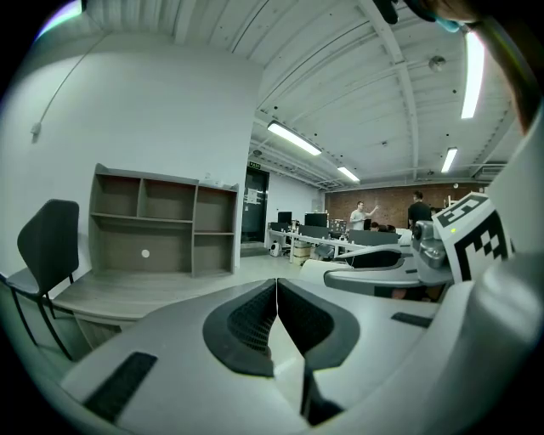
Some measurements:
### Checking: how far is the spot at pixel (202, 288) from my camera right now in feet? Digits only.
1.8

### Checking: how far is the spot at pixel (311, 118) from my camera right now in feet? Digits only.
6.0

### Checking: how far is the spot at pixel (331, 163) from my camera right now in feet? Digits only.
9.9

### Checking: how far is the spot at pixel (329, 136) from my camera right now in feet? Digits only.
7.4

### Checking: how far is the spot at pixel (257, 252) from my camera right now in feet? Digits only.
11.9

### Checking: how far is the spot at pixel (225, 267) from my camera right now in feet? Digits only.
2.9

